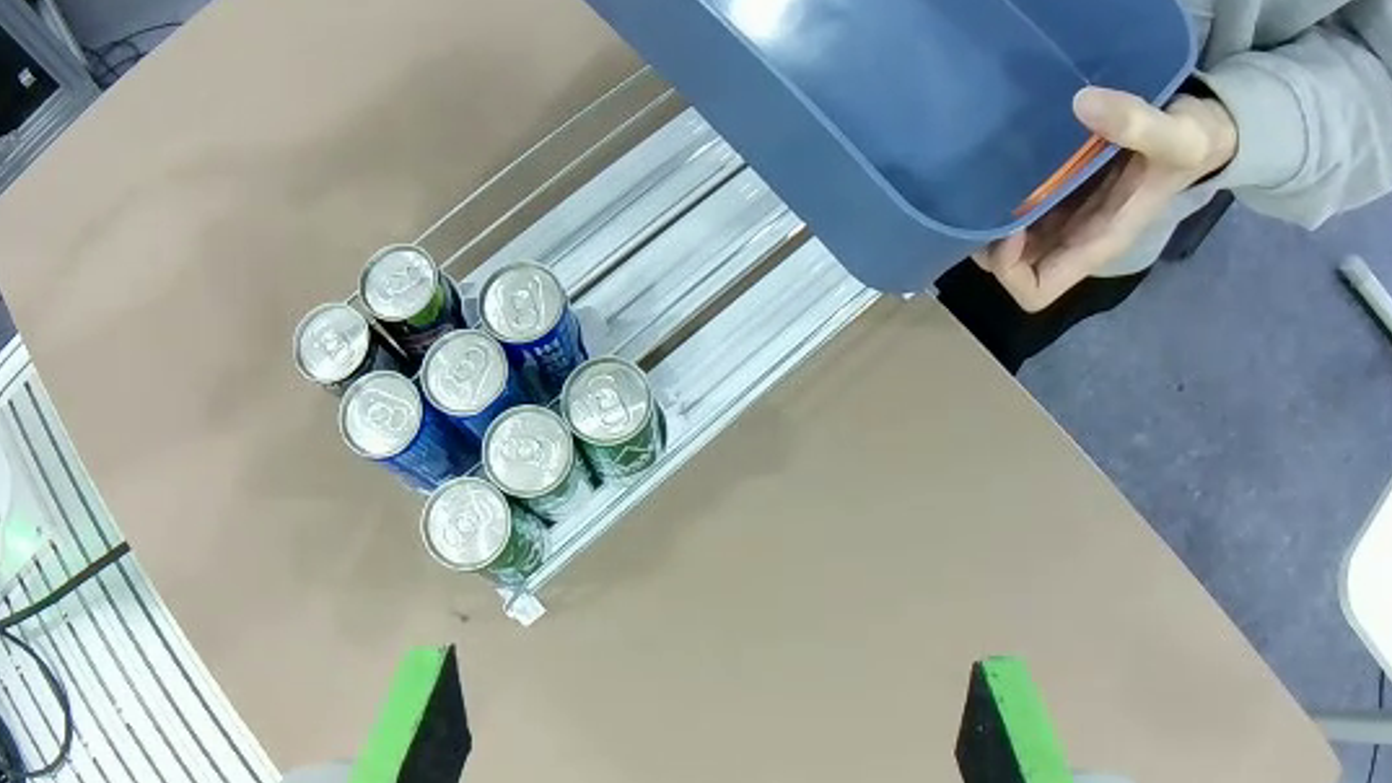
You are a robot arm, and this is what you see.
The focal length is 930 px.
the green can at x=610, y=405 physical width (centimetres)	5
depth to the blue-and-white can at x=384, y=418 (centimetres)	51
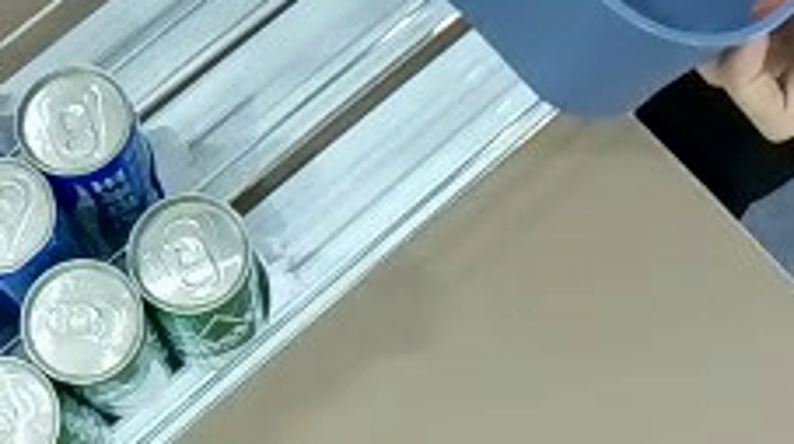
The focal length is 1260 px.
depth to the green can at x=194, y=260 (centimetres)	52
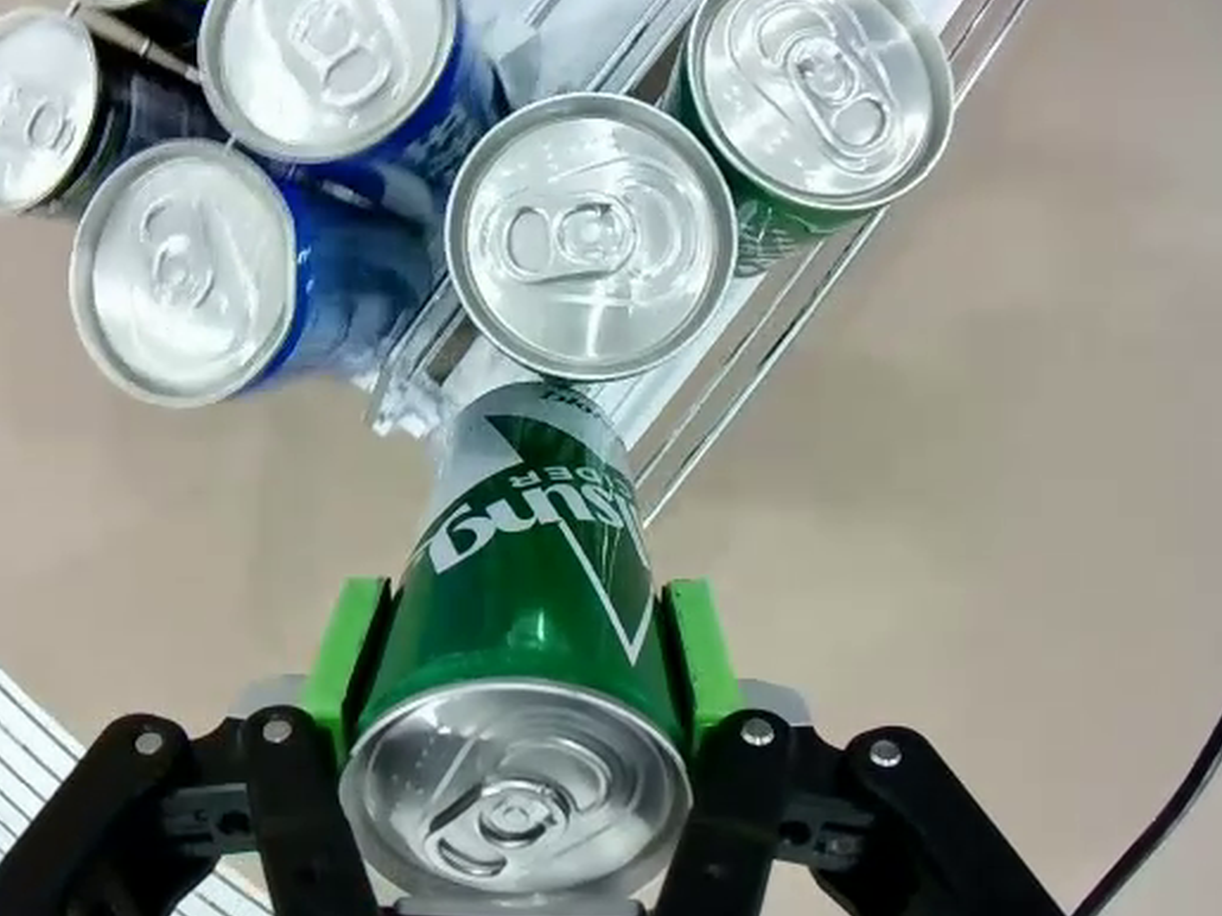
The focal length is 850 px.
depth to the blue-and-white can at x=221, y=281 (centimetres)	16
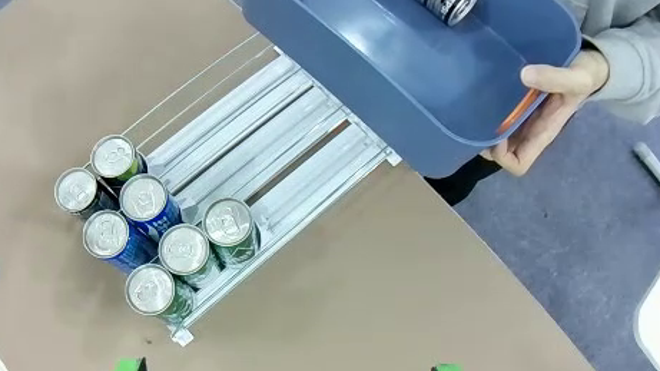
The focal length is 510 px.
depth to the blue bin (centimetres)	46
